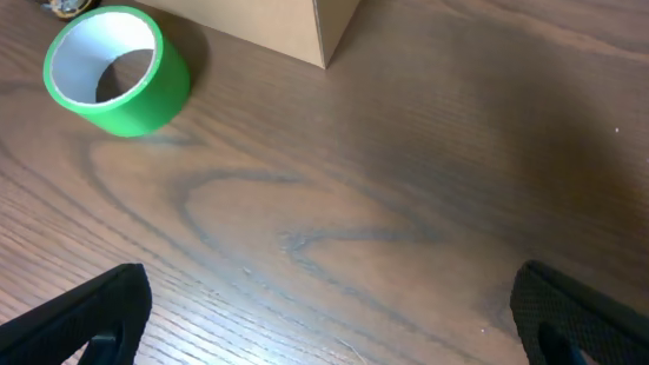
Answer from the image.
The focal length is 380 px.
Q1. Looking at this photo, what's the depth of the green tape roll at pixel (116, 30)?
A1. 30.3 cm from the camera.

Q2. How far do the fingertips need to slide left or right to match up with the green tape roll?
A2. About 17.1 cm left, I think.

Q3. In this wrist-cam shot, should you move up or down to point straight at the green tape roll?
A3. Move the hand up.

